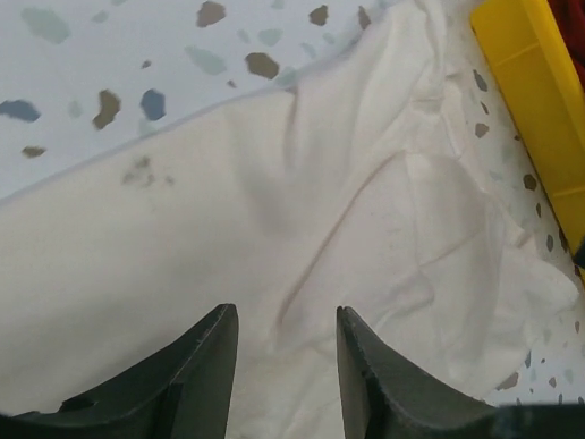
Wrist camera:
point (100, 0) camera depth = 22 cm
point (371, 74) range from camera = 27 cm
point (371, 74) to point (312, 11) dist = 6 cm
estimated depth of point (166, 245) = 21 cm
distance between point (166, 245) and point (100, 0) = 12 cm
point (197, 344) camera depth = 10 cm
